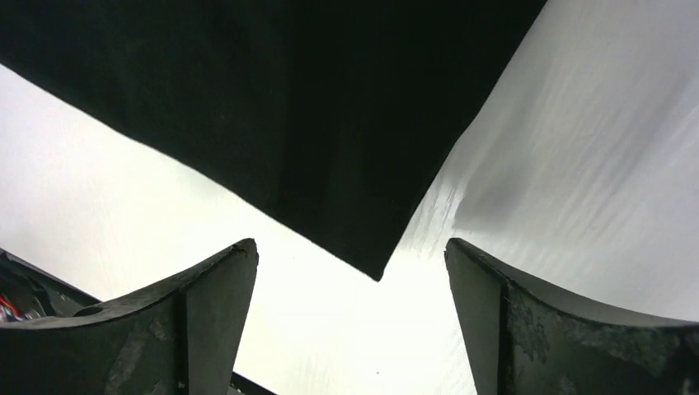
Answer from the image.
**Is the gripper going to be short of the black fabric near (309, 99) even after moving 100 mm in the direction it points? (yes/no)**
no

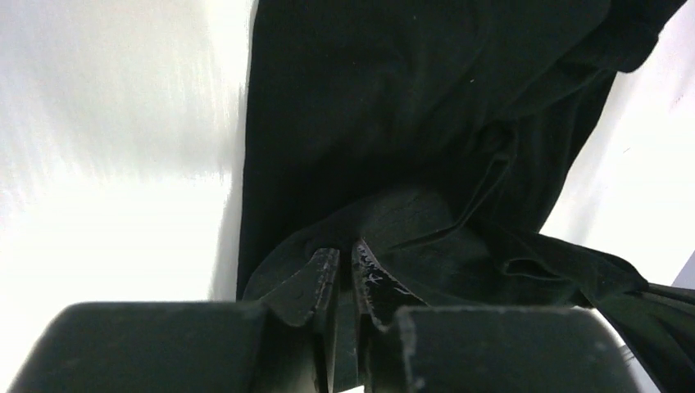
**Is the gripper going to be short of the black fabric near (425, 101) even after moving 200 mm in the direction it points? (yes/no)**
no

